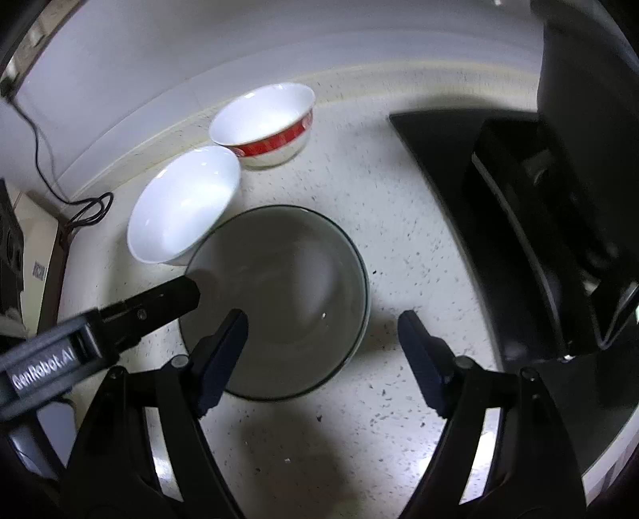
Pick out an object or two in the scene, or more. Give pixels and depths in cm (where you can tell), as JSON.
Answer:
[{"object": "black gas stove", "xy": [499, 191], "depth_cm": 17.2}, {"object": "plain white bowl", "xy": [184, 203], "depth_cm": 21.2}, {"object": "red band", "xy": [276, 141]}, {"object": "beige appliance", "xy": [32, 255]}]

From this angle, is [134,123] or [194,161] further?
[134,123]

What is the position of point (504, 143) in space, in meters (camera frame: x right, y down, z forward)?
(0.155, -0.093, 0.149)

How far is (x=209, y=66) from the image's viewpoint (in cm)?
21.5

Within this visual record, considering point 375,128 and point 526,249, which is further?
point 375,128

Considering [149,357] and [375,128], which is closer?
[149,357]

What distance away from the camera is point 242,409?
0.14m

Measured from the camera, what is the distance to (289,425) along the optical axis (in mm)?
136

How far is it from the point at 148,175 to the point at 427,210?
371 mm

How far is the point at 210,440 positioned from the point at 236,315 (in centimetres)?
13.0

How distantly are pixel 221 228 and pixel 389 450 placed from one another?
0.587ft

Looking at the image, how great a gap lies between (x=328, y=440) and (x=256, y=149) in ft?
0.77

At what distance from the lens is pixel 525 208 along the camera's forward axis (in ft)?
0.47

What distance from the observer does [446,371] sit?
6.7cm

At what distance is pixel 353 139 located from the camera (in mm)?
246

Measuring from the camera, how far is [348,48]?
23.0 cm

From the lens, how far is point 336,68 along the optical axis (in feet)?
0.83

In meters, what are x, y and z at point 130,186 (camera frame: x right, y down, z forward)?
(-0.298, -0.106, 0.293)
